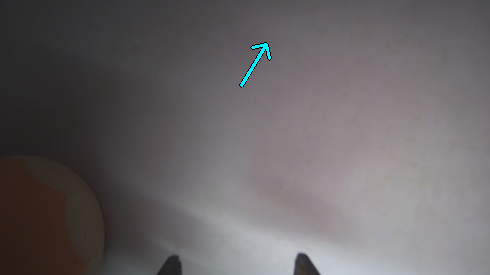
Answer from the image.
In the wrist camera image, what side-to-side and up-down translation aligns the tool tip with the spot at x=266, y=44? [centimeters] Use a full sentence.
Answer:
Pointing the fingers straight at the spot at x=266, y=44 calls for a shift of 1.7 cm to the right and 5.4 cm up.
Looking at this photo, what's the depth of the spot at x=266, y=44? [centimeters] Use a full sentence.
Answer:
From where the picture was taken, the spot at x=266, y=44 is about 13.5 cm away.
